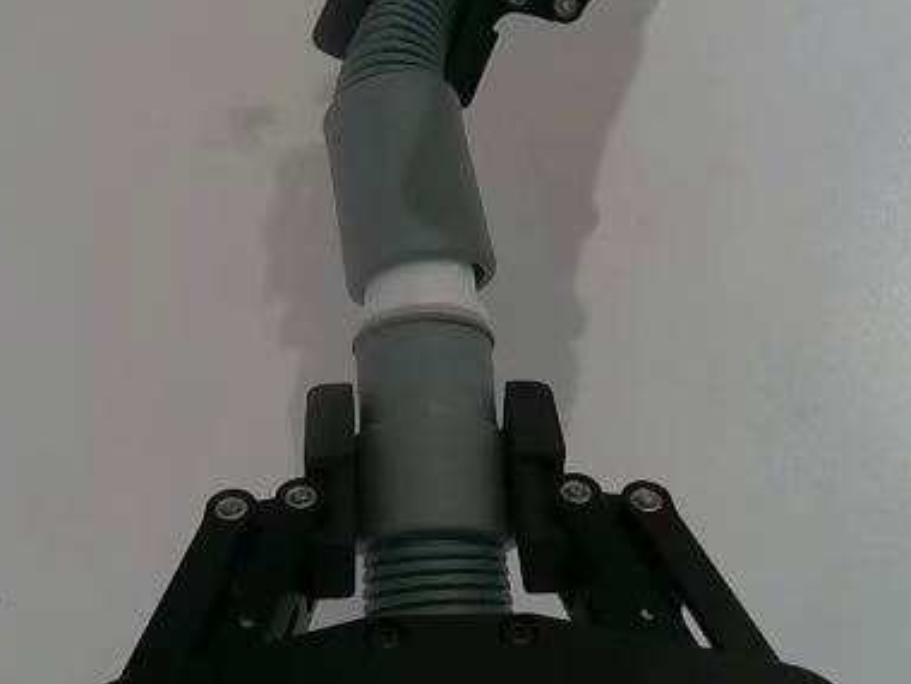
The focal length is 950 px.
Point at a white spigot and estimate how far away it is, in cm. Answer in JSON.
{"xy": [423, 296], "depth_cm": 16.5}
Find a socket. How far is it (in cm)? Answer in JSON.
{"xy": [408, 176], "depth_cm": 17.1}
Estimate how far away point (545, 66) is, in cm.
30.8
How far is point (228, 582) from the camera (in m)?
0.140
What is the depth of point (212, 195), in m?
0.311
